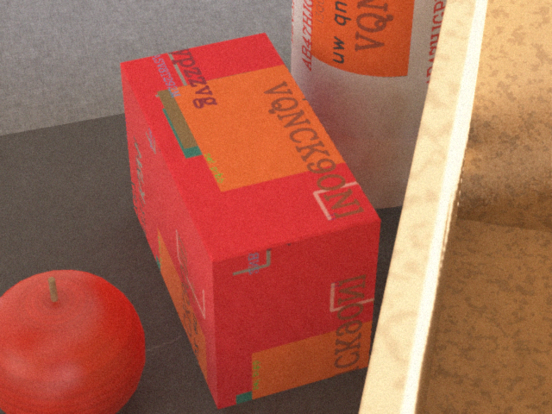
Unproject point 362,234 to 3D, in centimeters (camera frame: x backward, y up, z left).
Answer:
(-45.0, -1.0, -3.1)

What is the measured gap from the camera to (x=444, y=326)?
516 millimetres

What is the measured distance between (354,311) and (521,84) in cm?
11.5

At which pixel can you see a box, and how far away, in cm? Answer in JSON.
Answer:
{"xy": [250, 217], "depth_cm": 44.8}

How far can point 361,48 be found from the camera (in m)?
0.512

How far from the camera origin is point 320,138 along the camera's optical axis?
18.87 inches

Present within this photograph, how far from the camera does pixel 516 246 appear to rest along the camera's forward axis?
54.9cm

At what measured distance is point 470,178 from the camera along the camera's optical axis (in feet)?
1.787

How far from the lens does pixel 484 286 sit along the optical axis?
532mm

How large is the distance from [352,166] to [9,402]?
186 mm

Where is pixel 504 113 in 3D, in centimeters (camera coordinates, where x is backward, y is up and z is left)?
(-51.8, 3.8, -9.3)

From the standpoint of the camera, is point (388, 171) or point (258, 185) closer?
point (258, 185)

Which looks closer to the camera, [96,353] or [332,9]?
[96,353]

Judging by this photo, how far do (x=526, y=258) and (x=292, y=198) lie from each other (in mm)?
137

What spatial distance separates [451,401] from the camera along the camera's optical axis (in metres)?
0.488

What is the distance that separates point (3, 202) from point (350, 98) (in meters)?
0.164

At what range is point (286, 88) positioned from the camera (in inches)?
19.74

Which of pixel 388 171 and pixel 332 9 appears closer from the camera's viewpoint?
pixel 332 9
